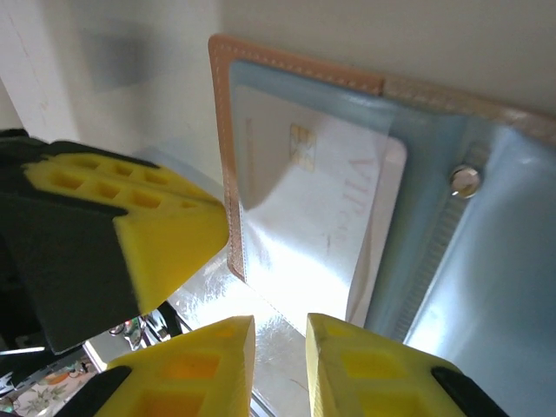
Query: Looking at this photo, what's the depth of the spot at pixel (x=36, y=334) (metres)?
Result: about 0.12 metres
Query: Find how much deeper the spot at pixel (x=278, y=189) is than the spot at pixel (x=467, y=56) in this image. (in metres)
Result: about 0.05 metres
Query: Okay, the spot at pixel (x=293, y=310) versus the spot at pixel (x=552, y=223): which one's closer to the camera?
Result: the spot at pixel (x=552, y=223)
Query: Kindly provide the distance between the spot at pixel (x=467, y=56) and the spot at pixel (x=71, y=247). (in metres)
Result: about 0.11 metres
